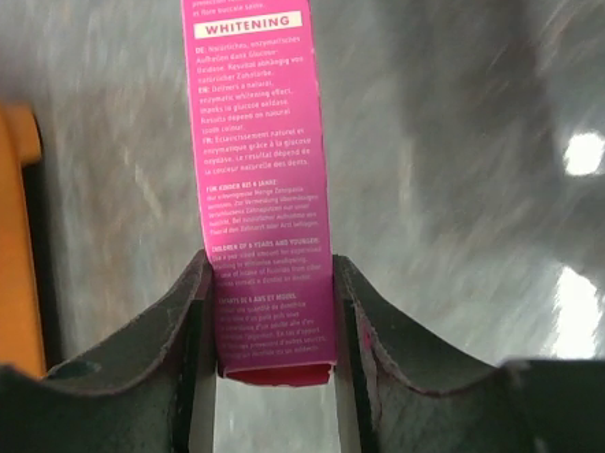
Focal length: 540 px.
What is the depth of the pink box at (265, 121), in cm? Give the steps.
Real span ≈ 3.1 cm
Endpoints: (191, 128), (321, 116)
Apparent span = √((321 - 191)² + (128 - 116)²) = 131 px
Distance from the camera = focal length × real span / apparent span = 540 × 3.1 / 131 = 12.8 cm
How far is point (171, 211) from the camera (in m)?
0.331
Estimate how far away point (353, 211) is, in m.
0.215
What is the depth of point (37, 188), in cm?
53.5
